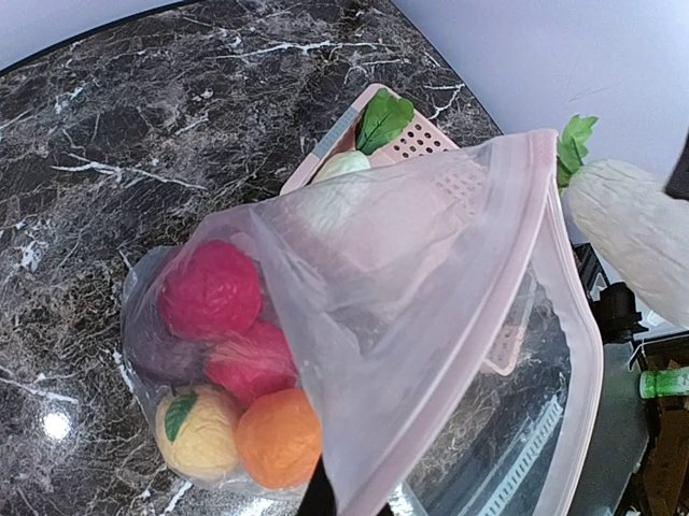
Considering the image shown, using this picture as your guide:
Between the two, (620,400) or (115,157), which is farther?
(620,400)

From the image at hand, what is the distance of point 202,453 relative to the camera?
8.88 inches

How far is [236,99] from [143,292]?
9.73 inches

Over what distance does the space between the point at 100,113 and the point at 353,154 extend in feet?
0.934

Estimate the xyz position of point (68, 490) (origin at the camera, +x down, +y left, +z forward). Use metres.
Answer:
(0.206, 0.238, 0.223)

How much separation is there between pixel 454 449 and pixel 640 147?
58.5 centimetres

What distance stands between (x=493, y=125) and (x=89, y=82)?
640mm

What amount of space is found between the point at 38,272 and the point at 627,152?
85.3cm

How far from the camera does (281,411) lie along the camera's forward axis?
0.224 m

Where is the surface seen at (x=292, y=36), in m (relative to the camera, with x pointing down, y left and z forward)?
(-0.324, 0.062, 0.465)

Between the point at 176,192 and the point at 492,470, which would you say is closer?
the point at 176,192

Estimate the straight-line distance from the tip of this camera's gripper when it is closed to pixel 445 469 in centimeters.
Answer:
39.5

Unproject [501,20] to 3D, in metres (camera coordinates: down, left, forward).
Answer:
(-0.438, -0.304, 0.532)

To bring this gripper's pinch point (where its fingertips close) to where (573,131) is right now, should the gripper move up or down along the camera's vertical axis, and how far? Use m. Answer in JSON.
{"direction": "up", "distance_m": 0.140}

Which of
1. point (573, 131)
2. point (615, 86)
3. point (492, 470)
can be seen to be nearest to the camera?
point (573, 131)

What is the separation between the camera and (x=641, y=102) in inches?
17.03

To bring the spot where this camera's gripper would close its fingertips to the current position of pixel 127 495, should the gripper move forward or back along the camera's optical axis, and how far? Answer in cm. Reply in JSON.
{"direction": "back", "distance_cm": 3.4}

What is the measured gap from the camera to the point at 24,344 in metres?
0.243

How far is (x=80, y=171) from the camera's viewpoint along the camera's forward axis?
30.4cm

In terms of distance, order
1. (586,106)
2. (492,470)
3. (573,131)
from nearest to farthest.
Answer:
1. (573,131)
2. (492,470)
3. (586,106)

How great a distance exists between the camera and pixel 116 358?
0.915ft

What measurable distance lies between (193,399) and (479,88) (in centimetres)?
71.4

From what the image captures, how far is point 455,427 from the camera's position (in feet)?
1.386

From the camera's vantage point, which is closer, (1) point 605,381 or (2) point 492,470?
(2) point 492,470

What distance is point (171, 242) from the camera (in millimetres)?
329

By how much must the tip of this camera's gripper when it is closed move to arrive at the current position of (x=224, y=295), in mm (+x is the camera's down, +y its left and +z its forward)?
(-32, 72, 133)

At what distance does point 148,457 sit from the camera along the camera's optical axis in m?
0.265
